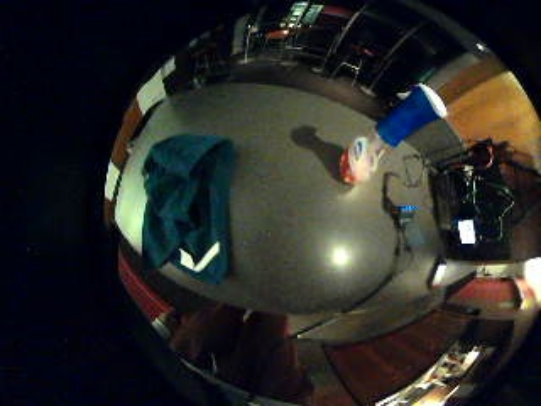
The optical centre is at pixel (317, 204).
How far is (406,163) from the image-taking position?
431 millimetres

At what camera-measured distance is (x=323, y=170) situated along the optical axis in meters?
0.330

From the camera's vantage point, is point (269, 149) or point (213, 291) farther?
point (269, 149)

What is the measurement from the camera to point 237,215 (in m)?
0.254

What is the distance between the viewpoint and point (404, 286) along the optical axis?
1.007 ft

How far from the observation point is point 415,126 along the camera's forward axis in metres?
0.146

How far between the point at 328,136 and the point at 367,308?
18.70 inches

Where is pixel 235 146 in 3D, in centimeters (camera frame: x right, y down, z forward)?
(-20.2, -14.5, 28.7)

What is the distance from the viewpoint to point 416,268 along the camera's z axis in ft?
1.091

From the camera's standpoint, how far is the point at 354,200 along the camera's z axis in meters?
0.331

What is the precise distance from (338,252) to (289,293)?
5.36 inches

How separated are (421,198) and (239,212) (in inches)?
22.26

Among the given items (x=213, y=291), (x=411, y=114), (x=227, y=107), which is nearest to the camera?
(x=411, y=114)

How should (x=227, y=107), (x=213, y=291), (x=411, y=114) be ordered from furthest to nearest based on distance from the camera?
(x=227, y=107), (x=213, y=291), (x=411, y=114)

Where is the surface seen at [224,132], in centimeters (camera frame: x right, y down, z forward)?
(-25.2, -19.4, 28.6)

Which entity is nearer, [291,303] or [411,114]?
[411,114]

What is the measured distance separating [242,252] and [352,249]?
0.773 feet

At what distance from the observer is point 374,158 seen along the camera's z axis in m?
0.232

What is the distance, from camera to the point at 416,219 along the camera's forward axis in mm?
380

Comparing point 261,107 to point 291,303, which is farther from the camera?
point 261,107

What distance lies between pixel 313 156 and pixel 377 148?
16.6 centimetres

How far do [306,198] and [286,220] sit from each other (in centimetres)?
6.5

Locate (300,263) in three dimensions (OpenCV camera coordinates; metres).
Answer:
(-0.034, 0.118, 0.263)
